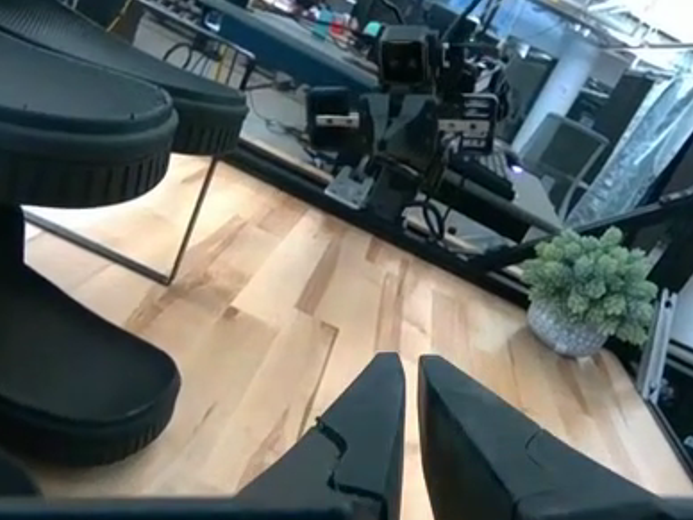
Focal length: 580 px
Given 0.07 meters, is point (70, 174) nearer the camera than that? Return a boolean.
false
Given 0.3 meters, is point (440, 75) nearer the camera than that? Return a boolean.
false
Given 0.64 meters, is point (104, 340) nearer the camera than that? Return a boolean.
true
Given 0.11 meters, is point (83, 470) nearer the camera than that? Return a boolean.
false
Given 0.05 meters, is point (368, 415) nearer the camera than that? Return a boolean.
false
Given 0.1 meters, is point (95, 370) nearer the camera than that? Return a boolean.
false
